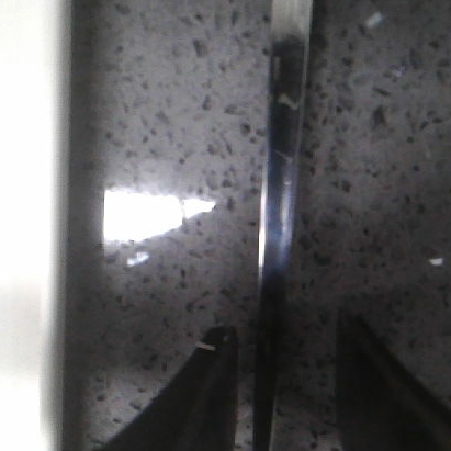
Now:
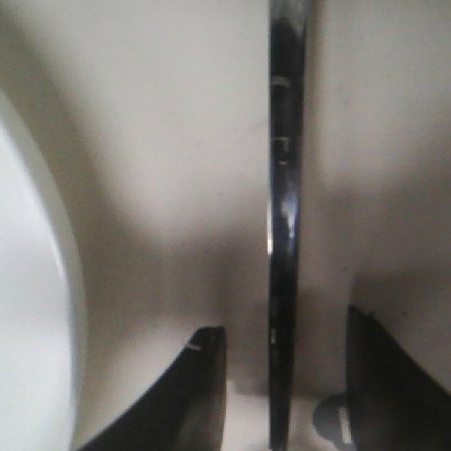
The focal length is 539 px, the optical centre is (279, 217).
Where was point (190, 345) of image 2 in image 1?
on the gripper
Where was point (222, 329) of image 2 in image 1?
on the gripper
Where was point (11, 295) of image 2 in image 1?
out of view
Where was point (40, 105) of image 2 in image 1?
out of view
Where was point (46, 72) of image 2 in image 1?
out of view
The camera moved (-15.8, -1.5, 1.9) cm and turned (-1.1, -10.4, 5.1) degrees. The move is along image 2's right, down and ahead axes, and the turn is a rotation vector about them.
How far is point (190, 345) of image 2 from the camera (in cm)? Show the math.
Same point in image 1: it moves with the camera, so can't triangulate
Depth ~ 10.2 cm
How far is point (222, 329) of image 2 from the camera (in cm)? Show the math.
Same point in image 1: it moves with the camera, so can't triangulate
Depth ~ 10.9 cm
